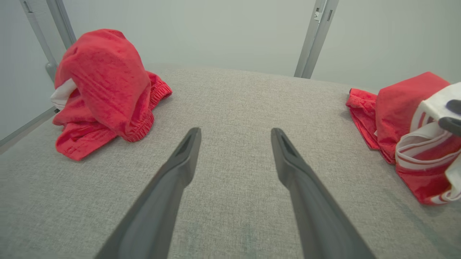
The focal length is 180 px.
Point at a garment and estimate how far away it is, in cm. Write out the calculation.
Pixel: (116, 92)
Edge pixels: (62, 60), (133, 141)
Span in pixels = √((133 − 62)² + (141 − 60)²) = 108 px
Actual span ≈ 10.7 cm
Distance = focal length × actual span ÷ span in pixels = 180 × 10.7 ÷ 108 = 17.8 cm
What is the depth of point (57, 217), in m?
0.156
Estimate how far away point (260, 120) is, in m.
0.271
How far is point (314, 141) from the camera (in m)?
0.242
